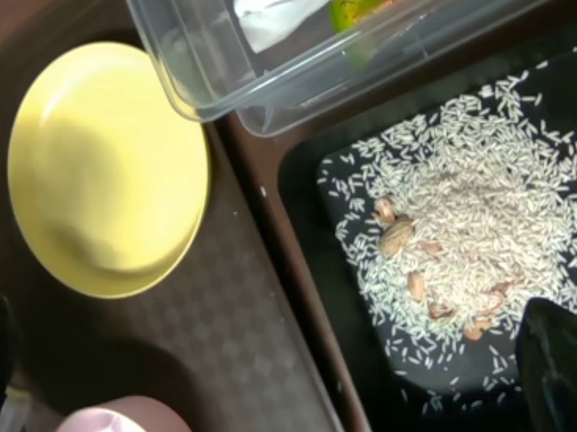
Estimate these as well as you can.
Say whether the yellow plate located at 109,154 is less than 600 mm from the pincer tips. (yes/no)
Yes.
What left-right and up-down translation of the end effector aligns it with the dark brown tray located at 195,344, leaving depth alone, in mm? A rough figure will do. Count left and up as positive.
(46, -200)
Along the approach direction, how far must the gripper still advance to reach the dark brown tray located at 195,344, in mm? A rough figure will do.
199
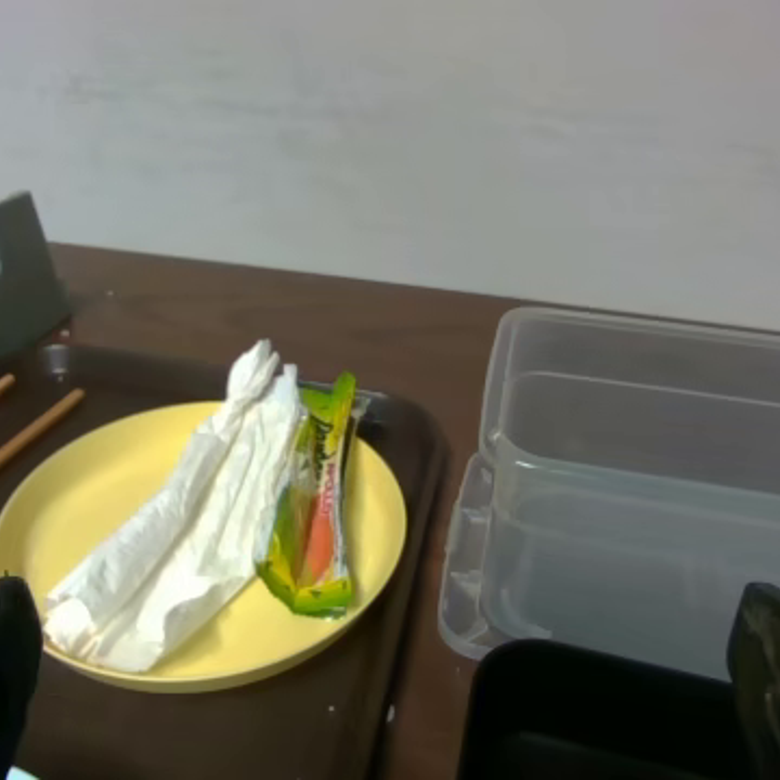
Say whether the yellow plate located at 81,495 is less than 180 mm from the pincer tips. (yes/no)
No.
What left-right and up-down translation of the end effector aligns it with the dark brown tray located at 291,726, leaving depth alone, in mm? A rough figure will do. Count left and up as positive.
(31, -148)
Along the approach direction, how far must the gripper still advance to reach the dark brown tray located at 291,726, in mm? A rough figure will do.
109
